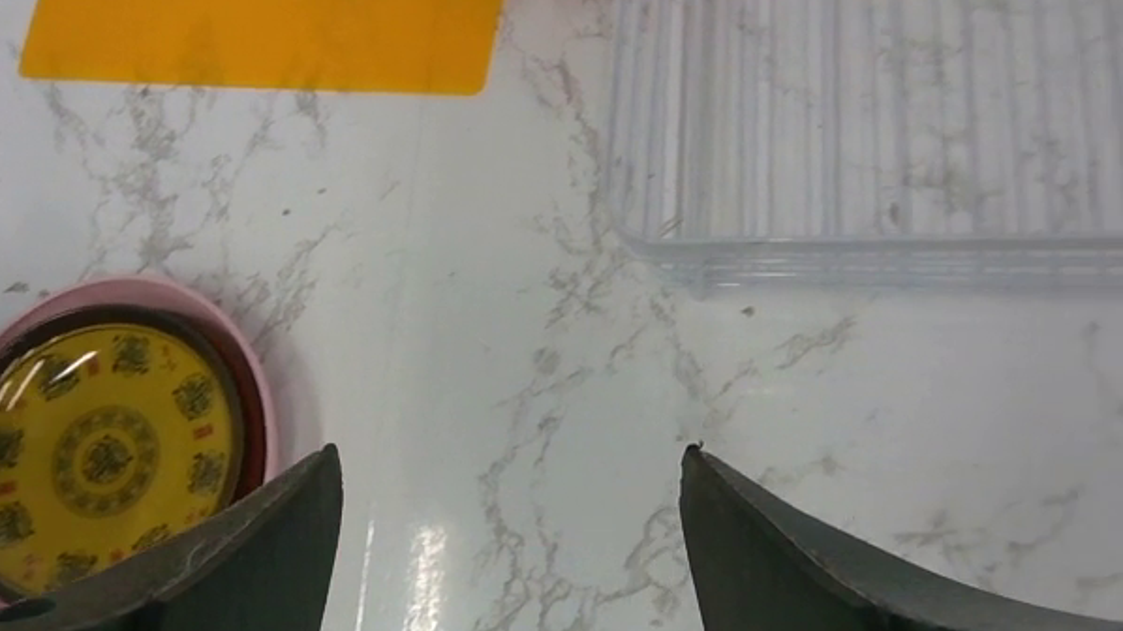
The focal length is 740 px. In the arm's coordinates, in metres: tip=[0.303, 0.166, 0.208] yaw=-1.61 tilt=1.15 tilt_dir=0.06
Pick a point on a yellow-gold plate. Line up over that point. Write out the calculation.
Yellow-gold plate: pixel (98, 442)
Spot straight below the gripper: (602, 527)
Error right in the image ≈ -0.252 m
Error up in the image ≈ 0.044 m
Image right, in the arm's axes = (cos(yaw), sin(yaw)) = (cos(-1.61), sin(-1.61)) = (-0.039, -0.999)
Image up, in the arm's axes = (-sin(yaw), cos(yaw)) = (0.999, -0.039)
Move = error right * image right + error up * image up = -0.252 * (-0.039, -0.999) + 0.044 * (0.999, -0.039) = (0.054, 0.250) m
New position = tip + move = (0.303, 0.166) + (0.054, 0.250) = (0.357, 0.416) m
Length of the move = sqrt(0.054^2 + 0.250^2) = 0.256 m
Lined up before the move (within 0.02 m)? 0.256 >= 0.02, so no
